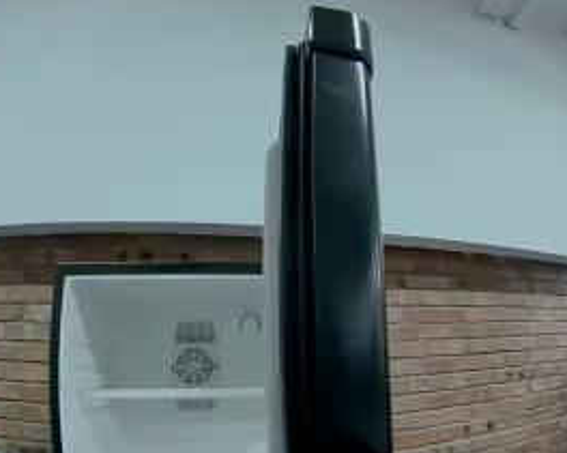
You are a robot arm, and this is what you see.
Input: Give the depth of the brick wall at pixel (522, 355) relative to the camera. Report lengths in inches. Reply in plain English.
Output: The brick wall at pixel (522, 355) sits 37.4 in from the camera.
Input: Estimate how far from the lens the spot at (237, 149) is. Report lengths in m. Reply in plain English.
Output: The depth of the spot at (237, 149) is 1.004 m.
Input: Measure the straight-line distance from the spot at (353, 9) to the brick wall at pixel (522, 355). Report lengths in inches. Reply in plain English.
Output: The direct distance between the spot at (353, 9) and the brick wall at pixel (522, 355) works out to 62.9 in.
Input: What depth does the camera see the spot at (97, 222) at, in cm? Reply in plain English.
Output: In camera coordinates, the spot at (97, 222) has a depth of 89.3 cm.
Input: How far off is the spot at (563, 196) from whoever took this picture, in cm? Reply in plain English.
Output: Measured from the camera, the spot at (563, 196) is 112.6 cm away.
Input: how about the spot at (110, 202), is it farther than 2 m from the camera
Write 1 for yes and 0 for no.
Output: 0
